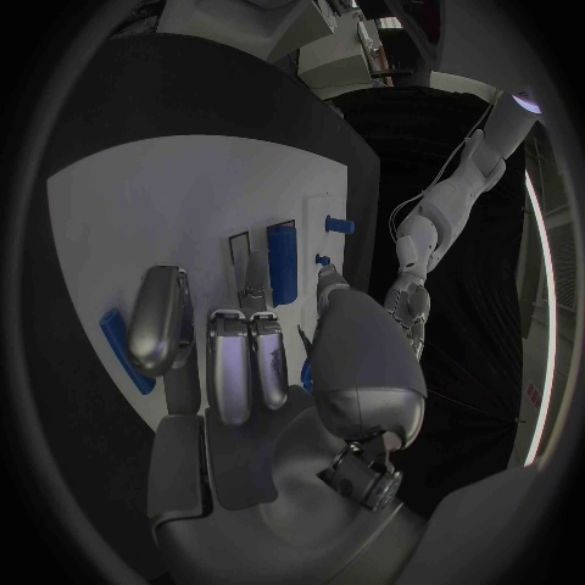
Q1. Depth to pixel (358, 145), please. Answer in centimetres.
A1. 31.7cm

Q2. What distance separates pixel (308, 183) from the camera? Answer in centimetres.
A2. 19.5cm

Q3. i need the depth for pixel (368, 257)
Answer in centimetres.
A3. 56.9cm

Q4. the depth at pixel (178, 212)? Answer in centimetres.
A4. 9.2cm

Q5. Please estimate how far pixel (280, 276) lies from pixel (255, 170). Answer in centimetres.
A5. 8.3cm

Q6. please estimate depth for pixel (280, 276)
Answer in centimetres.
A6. 15.1cm

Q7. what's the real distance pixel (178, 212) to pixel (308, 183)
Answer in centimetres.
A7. 16.0cm

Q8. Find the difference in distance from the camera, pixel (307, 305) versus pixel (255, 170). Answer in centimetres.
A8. 12.4cm

